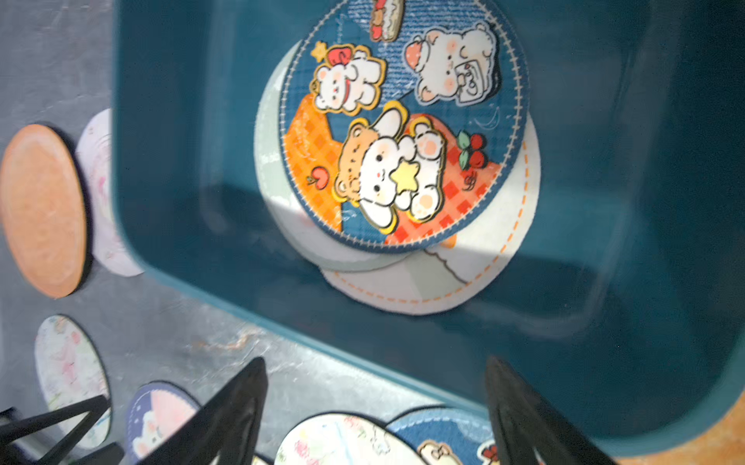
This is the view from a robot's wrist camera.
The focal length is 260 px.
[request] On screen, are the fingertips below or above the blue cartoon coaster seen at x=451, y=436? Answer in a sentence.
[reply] In the camera image, the fingertips are above the blue cartoon coaster seen at x=451, y=436.
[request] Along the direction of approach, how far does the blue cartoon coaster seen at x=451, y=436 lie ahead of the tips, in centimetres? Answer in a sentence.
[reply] Looking down the gripper's axis, the fingertips are behind the blue cartoon coaster seen at x=451, y=436 by 4.8 cm.
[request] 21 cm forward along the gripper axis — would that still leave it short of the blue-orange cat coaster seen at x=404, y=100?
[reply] nope
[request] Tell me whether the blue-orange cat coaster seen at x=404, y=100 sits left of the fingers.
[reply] nope
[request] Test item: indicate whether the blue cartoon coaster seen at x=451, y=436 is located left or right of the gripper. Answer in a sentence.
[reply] In this image, the blue cartoon coaster seen at x=451, y=436 sits on the gripper's right.
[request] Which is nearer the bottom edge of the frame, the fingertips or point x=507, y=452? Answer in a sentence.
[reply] Point x=507, y=452 is closer to the bottom edge than the fingertips.
